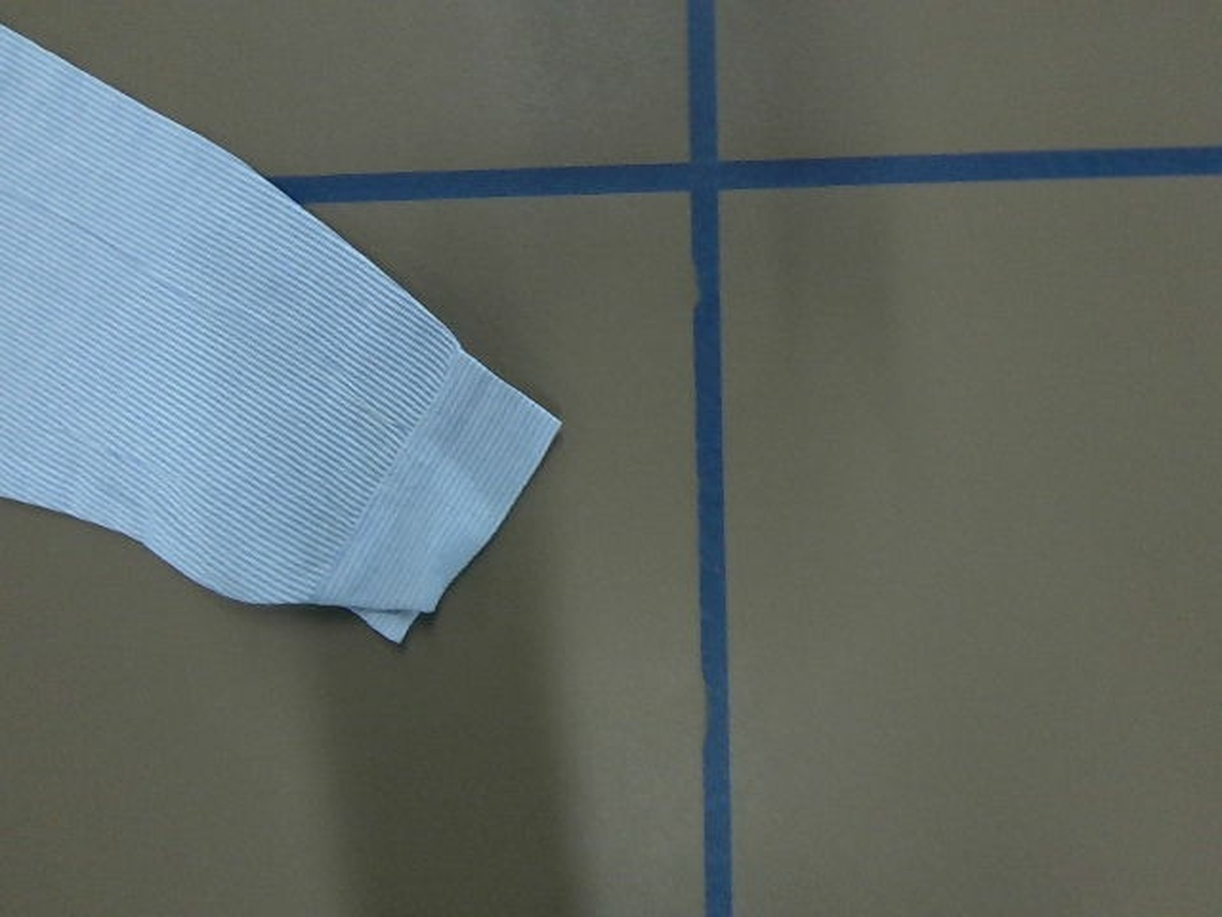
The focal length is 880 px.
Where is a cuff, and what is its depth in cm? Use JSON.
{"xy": [451, 486], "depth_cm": 31.9}
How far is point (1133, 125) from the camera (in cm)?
31.0
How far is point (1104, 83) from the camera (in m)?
0.309
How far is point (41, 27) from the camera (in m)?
0.321
